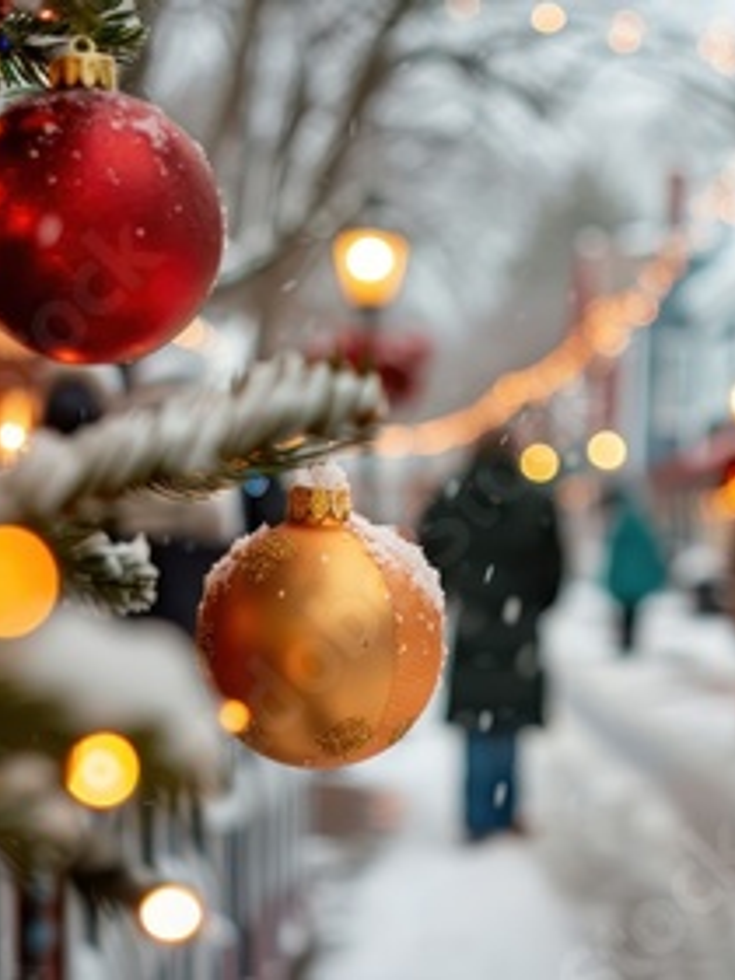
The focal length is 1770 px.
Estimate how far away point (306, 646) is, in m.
1.580
